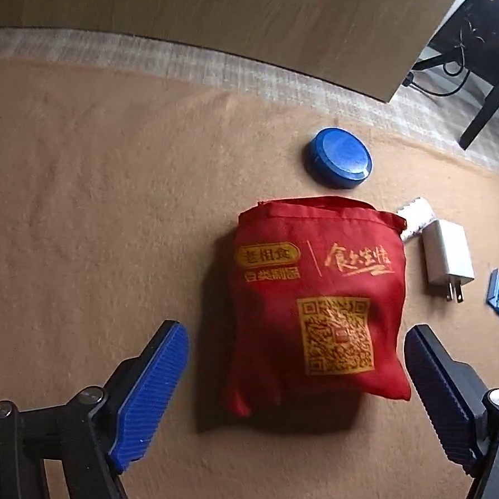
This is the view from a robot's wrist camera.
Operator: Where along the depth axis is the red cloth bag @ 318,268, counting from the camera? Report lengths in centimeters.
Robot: ~16.1 centimeters
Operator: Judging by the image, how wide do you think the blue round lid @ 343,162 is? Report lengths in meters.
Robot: ~0.048 meters
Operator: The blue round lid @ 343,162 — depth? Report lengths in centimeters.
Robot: ~24.7 centimeters
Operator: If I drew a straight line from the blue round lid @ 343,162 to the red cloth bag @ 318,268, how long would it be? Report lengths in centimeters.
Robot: ~11.2 centimeters
